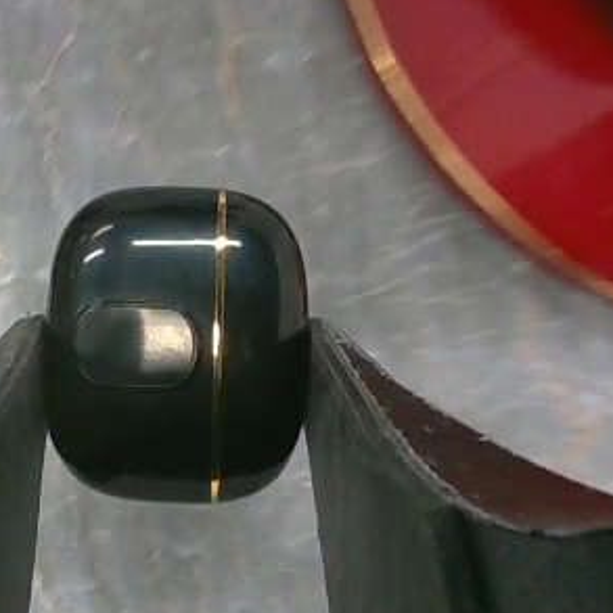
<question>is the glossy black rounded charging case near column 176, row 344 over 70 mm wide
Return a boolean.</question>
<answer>False</answer>
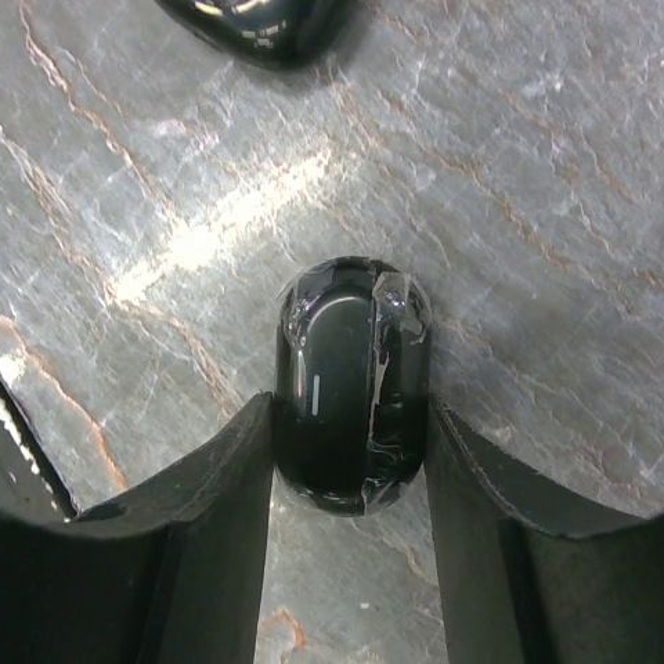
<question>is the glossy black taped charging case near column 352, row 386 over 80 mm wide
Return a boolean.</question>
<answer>False</answer>
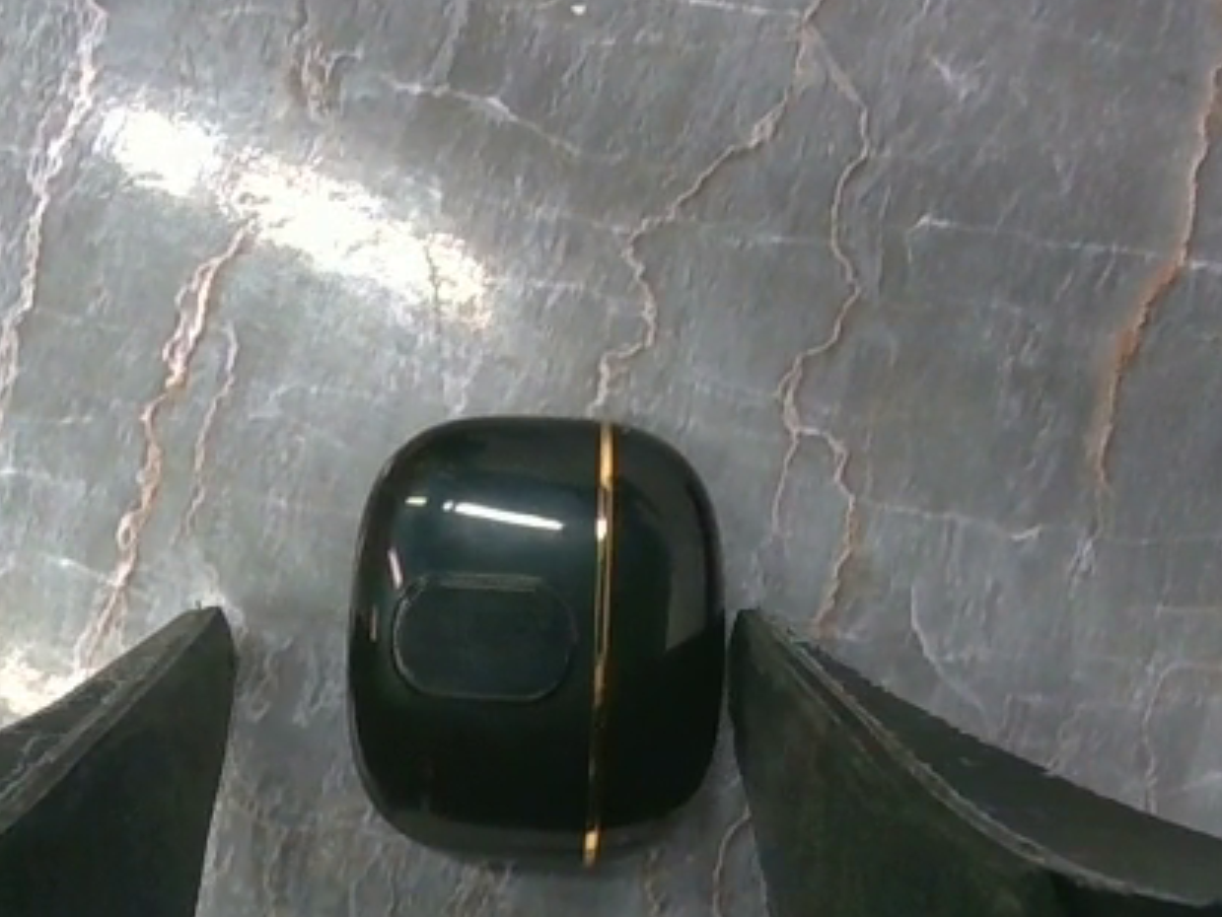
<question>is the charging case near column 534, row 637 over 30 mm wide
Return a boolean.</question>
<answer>True</answer>
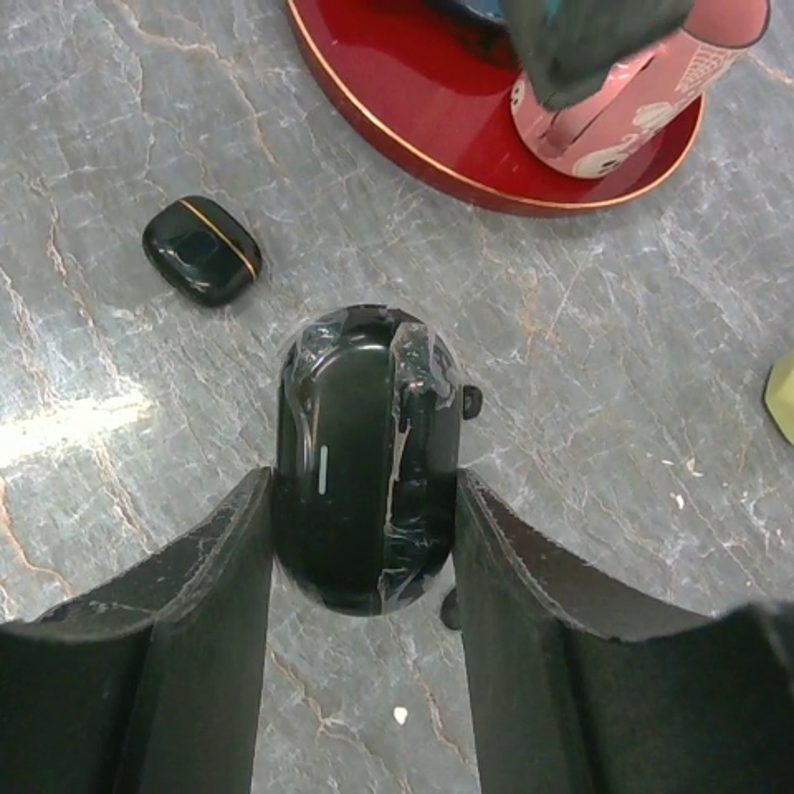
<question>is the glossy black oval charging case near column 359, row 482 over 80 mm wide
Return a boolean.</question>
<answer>False</answer>
